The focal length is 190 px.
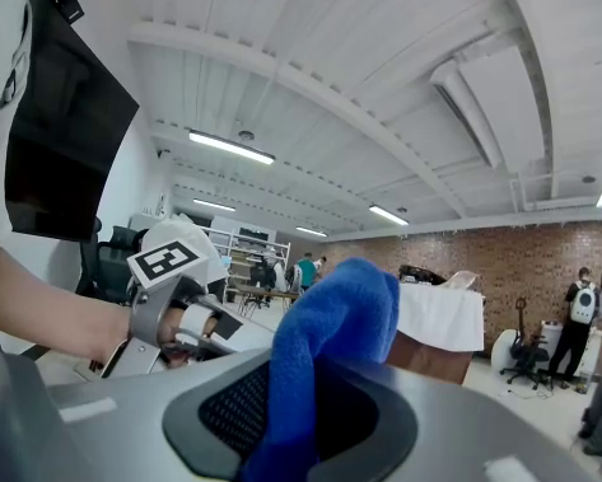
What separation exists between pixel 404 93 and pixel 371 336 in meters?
2.390

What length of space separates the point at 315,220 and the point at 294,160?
2.166 meters

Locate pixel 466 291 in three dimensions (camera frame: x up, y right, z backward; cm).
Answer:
(-19.7, 68.3, -63.3)

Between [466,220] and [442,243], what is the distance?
73.8 centimetres

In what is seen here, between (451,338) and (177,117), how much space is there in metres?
3.718

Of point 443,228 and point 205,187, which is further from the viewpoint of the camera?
point 205,187

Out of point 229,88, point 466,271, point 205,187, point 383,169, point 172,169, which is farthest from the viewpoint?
point 205,187

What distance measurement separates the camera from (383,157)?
268.6cm

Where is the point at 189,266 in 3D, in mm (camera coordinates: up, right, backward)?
(-22, -101, -156)

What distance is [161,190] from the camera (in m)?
3.171

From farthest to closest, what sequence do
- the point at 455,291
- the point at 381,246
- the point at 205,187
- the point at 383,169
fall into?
1. the point at 381,246
2. the point at 205,187
3. the point at 383,169
4. the point at 455,291

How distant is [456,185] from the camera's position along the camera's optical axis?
9.190 ft

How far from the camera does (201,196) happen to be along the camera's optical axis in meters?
4.524

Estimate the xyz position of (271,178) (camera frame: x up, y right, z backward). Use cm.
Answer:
(133.0, -61.5, -397.6)

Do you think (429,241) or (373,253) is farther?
(373,253)

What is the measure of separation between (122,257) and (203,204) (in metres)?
3.580

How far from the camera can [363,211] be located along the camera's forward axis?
477.0 centimetres

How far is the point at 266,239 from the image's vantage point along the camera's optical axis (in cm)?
503.4

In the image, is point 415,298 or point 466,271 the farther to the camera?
point 466,271

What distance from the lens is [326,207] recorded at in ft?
16.409

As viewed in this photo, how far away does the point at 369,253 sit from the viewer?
5.455 m

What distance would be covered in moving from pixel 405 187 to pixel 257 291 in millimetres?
3174

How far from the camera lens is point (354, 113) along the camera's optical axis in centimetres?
189.7
